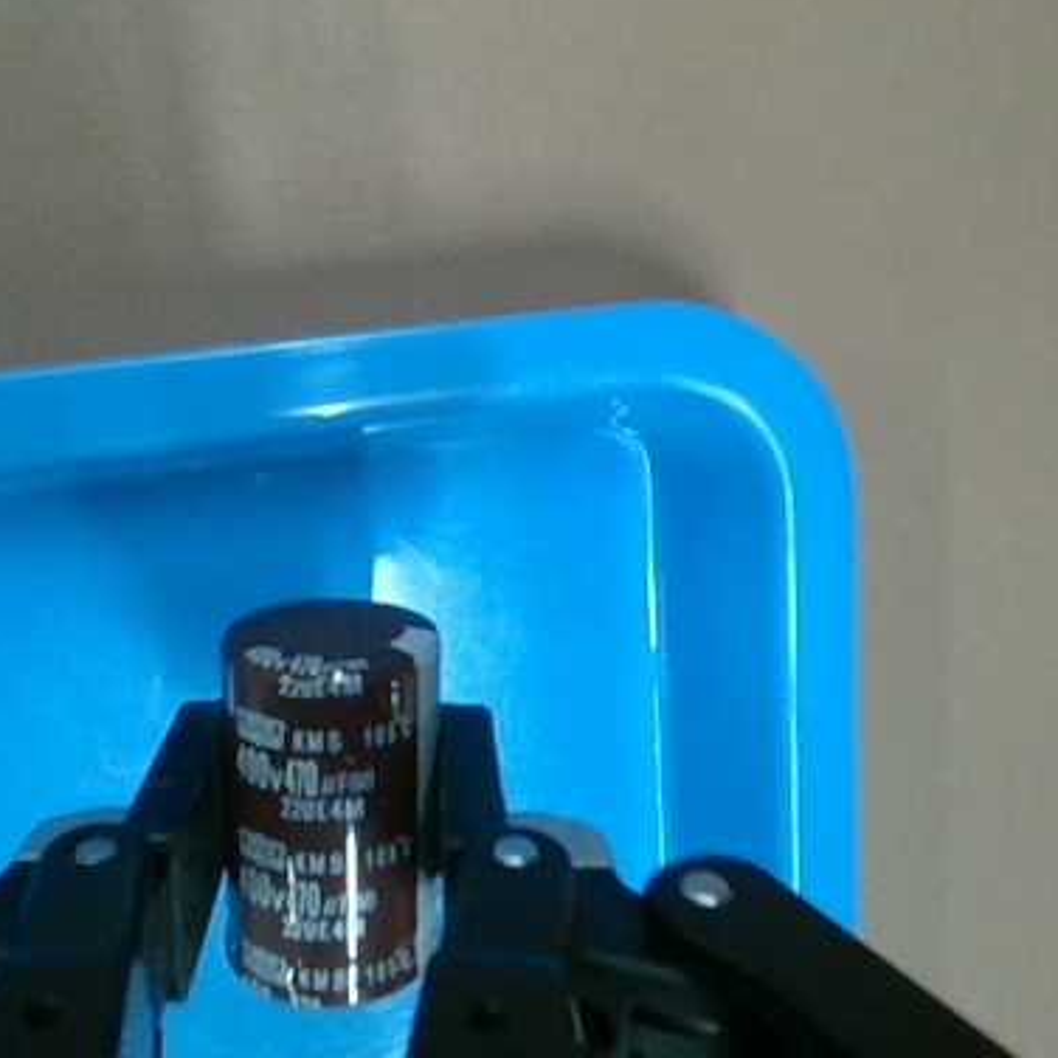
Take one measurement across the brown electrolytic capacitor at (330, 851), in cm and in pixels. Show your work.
True size ≈ 5.0 cm
Edge pixels: (330, 603), (330, 1005)
Apparent size = 1005 - 603 = 402 px
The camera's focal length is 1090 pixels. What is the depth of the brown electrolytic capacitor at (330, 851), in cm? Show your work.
Depth = focal length × true size / apparent size = 1090 × 5.0 / 402 = 13.6 cm
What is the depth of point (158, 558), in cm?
19.1
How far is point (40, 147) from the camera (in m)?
0.176
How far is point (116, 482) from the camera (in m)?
0.187
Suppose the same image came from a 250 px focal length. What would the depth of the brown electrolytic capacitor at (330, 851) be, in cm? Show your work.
Depth = focal length × true size / apparent size = 250 × 5.0 / 402 = 3.1 cm
